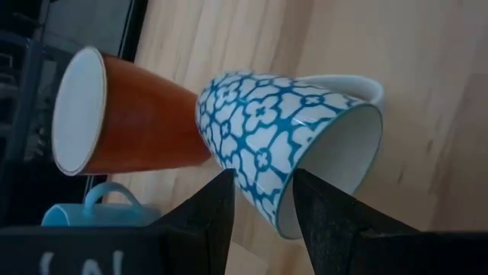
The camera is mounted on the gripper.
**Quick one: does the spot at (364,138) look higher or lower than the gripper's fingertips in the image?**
Higher.

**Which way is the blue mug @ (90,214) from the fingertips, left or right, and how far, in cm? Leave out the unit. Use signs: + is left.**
+15.4

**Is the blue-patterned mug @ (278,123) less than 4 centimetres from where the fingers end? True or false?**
True.

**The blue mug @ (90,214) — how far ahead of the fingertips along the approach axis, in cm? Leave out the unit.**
9.1

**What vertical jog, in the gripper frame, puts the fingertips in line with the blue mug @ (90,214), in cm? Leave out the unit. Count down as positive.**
+8.6

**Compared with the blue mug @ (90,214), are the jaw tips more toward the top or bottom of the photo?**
Top.

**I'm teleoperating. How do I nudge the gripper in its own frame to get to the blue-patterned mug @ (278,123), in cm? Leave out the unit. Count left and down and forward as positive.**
-0.5, -2.3, +1.5

